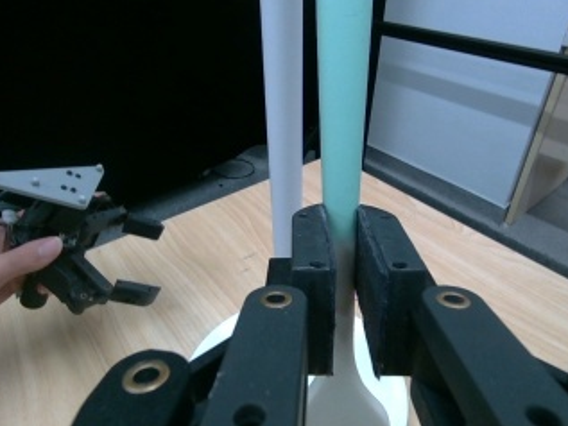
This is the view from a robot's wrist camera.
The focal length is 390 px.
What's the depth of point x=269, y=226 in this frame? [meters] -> Its depth is about 0.57 meters.
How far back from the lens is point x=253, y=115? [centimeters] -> 173 centimeters, roughly.
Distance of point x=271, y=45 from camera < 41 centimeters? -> yep
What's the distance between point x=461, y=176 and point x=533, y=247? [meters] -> Estimated: 0.37 meters.
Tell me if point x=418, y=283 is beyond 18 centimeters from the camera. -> nope
